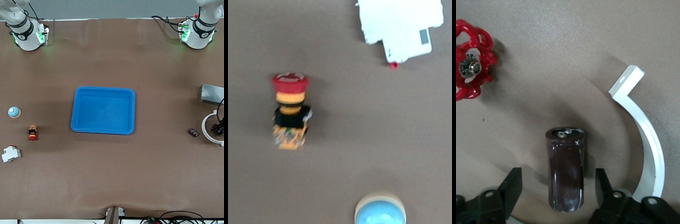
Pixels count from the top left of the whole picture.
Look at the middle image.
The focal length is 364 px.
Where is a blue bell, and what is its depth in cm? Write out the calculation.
Position in the image: (380, 219)
Endpoints: (355, 221), (406, 221)
Span in the image = 406 - 355 = 51 px
Physical span: about 6.1 cm
Depth = focal length * physical span / span in the image = 364 * 6.1 / 51 = 43.5 cm
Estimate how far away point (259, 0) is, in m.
0.369
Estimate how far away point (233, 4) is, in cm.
37.0
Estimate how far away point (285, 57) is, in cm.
38.9
